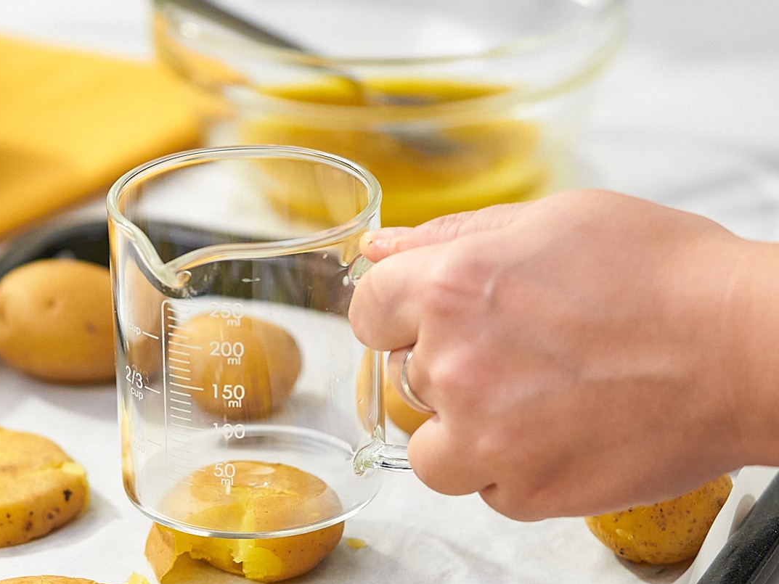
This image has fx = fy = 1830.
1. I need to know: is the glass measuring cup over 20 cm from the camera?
Yes.
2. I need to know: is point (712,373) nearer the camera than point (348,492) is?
Yes.
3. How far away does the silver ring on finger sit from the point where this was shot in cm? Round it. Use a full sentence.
The silver ring on finger has a depth from the camera of 50 cm.
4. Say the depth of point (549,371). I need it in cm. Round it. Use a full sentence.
Along the camera's viewing axis, point (549,371) is 46 cm out.
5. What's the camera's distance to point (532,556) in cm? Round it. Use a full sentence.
The depth of point (532,556) is 58 cm.
